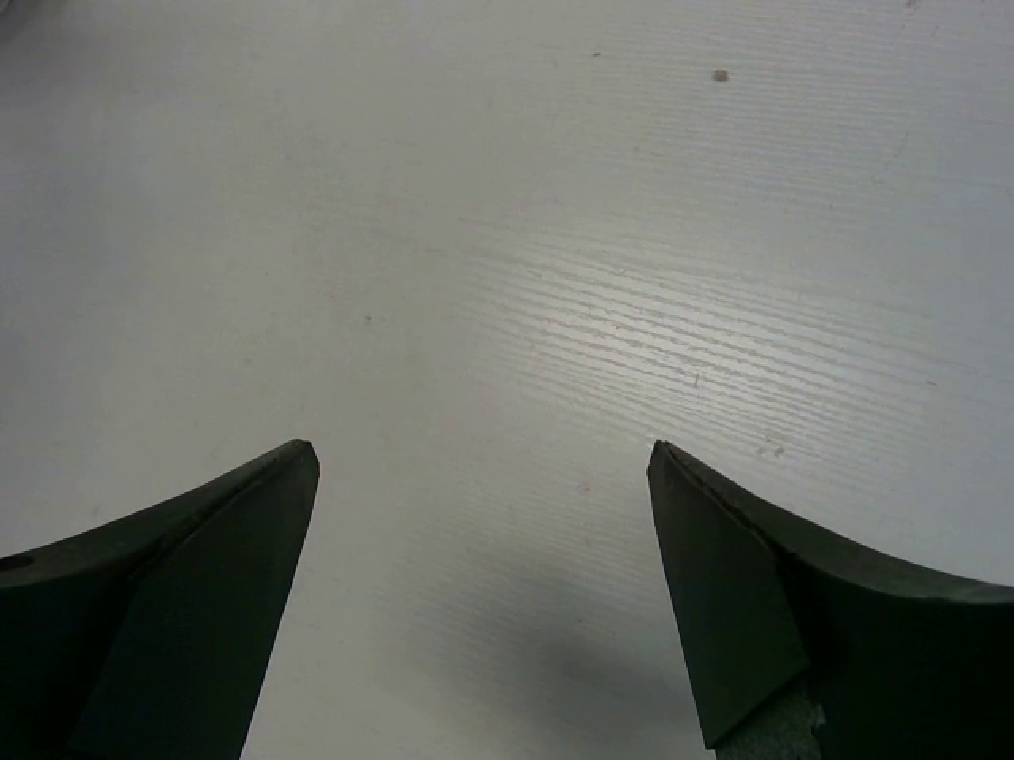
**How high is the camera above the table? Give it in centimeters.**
Approx. 25.3 cm.

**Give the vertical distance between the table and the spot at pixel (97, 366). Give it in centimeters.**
Approx. 0.0 cm.

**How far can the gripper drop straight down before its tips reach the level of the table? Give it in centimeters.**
Approx. 11.2 cm.

